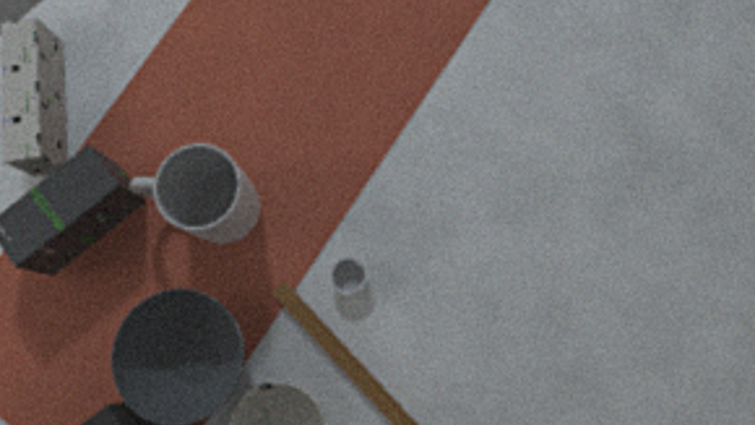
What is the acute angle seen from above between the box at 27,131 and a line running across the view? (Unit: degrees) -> 83°.
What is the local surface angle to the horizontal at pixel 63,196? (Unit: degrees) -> 0°.
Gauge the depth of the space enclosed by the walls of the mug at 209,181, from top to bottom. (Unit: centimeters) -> 9.7 centimeters.
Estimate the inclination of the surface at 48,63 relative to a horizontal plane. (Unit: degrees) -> 88°.
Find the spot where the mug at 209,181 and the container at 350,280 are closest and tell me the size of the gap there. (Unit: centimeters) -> 8.8 centimeters.
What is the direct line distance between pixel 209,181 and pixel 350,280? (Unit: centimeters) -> 17.1 centimeters.
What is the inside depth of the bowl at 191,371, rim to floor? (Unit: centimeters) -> 5.7 centimeters.
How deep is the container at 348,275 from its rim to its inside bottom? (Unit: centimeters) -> 1.9 centimeters.
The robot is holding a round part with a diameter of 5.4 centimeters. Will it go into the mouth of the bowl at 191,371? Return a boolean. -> True
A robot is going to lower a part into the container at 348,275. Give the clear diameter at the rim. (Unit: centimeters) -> 3.0 centimeters.
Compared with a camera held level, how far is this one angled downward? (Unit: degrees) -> 79°.
